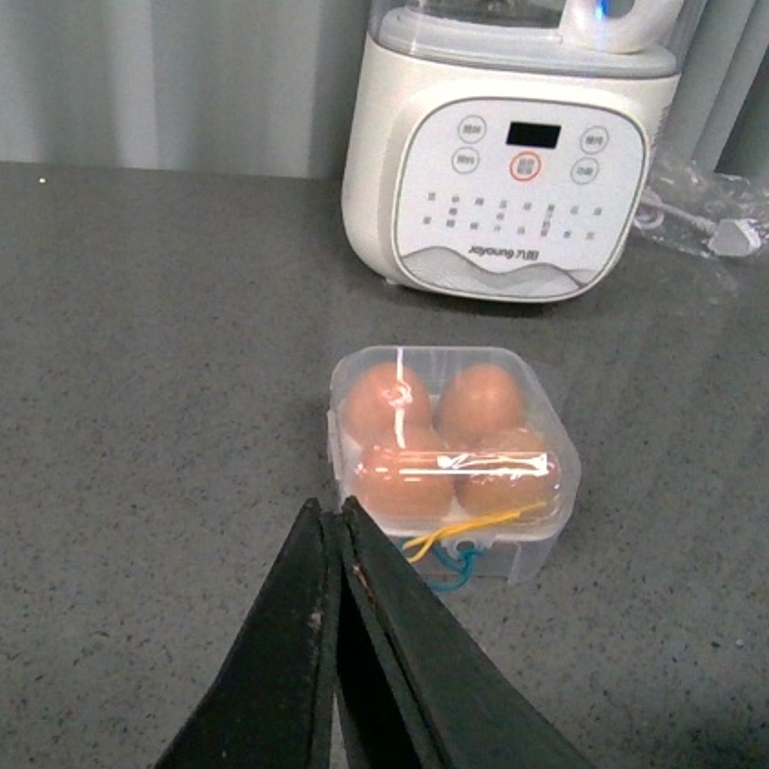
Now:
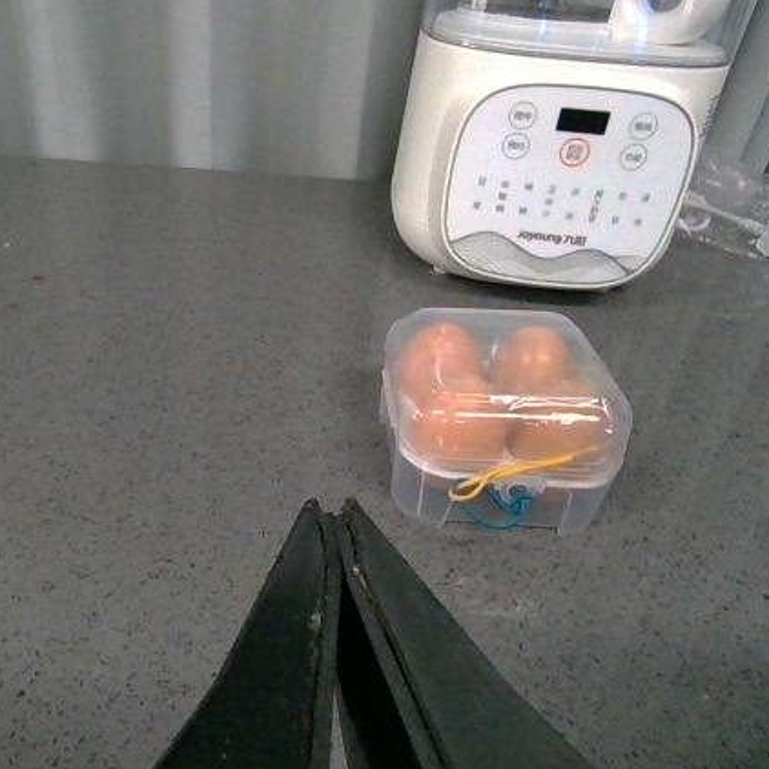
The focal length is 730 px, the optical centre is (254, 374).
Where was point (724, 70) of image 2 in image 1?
[675, 78]
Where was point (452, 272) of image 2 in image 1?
[405, 285]
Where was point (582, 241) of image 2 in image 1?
[534, 255]
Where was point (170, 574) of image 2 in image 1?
[105, 650]
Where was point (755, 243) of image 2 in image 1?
[707, 242]
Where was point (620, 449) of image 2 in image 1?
[569, 500]
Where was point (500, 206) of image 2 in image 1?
[450, 221]
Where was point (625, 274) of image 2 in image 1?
[578, 287]
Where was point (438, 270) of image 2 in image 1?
[390, 282]
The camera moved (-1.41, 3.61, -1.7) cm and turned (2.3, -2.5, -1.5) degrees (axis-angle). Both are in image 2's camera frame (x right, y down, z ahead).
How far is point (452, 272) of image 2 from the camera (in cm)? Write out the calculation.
Same point in image 1: (405, 285)
Lens distortion: small
With the camera's turn undone = (405, 285) rotated by (-2.3, 2.5, 1.5) degrees = (440, 318)
Disparity in y = 318 - 272 = 46 px
Pixels from centre = 318 - 374 = -56 px
Depth = (focal length * move down - pixels from centre * move ahead) / disparity = (730 * 3.61 - (-56) * (-1.7)) / 46 = (2635.3 - 95.2) / 46 = 2540.1 / 46 = 55.2 cm
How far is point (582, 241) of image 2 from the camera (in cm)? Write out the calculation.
Same point in image 1: (534, 255)
Lens distortion: small
With the camera's turn undone = (534, 255) rotated by (-2.3, 2.5, 1.5) degrees = (572, 291)
Disparity in y = 291 - 241 = 50 px
Pixels from centre = 291 - 374 = -83 px
Depth = (focal length * move down - pixels from centre * move ahead) / disparity = (730 * 3.61 - (-83) * (-1.7)) / 50 = (2635.3 - 141.1) / 50 = 2494.2 / 50 = 49.9 cm
